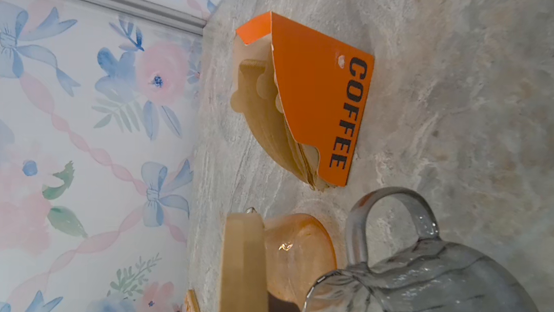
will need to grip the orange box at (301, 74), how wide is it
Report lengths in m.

0.115 meters.

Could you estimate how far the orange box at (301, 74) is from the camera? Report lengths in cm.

26.2 centimeters.

